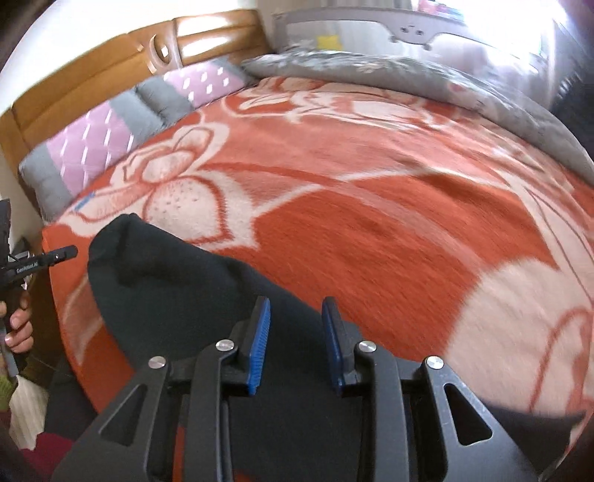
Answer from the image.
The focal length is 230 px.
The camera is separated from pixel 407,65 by 60 cm.
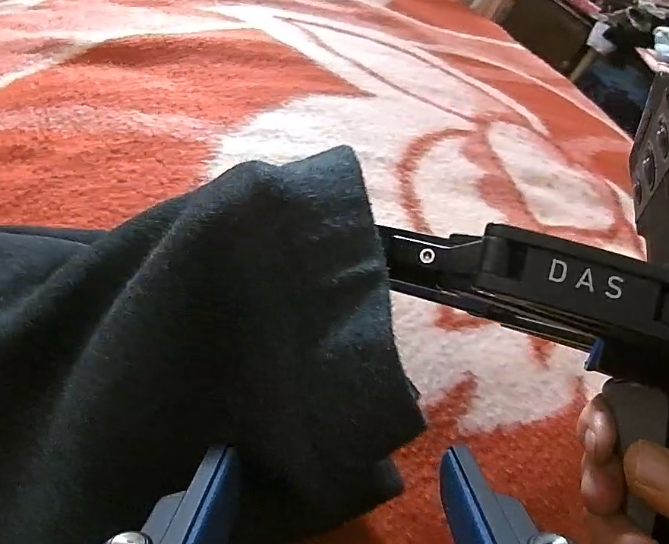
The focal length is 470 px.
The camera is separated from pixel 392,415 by 13 cm.
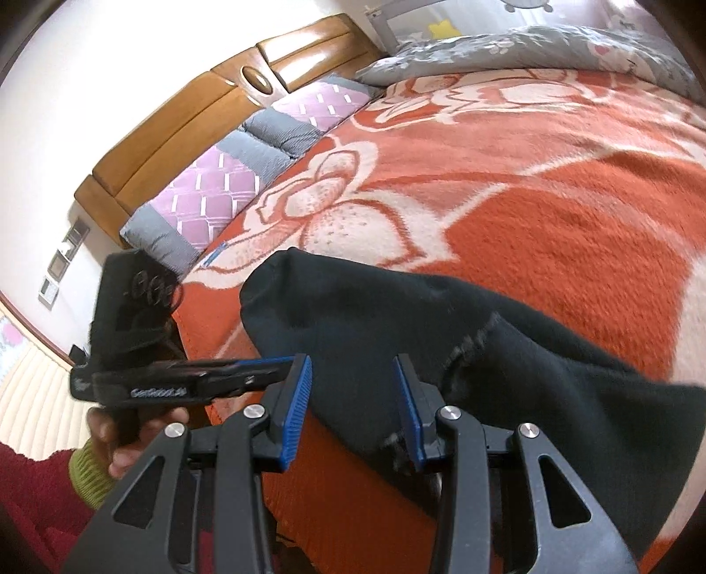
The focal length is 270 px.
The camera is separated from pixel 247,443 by 6 cm.
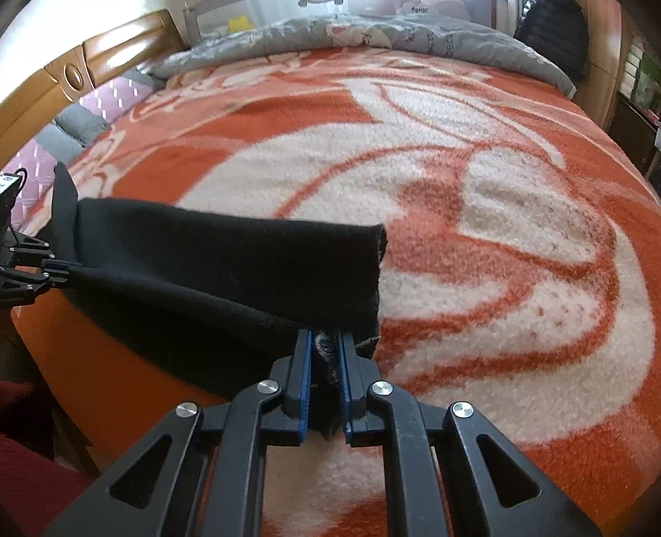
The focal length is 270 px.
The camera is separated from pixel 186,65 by 83 cm.
